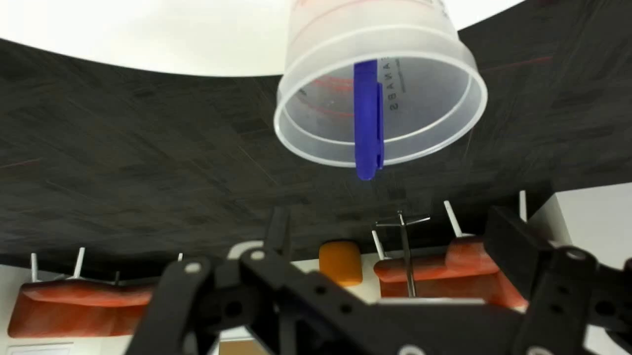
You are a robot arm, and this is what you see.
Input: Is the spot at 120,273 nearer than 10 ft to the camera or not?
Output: no
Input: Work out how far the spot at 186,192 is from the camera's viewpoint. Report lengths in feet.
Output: 8.5 ft
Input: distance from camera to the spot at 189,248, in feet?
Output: 13.8 ft
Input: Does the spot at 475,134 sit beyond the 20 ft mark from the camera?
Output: no
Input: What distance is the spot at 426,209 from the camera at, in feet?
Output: 10.9 ft
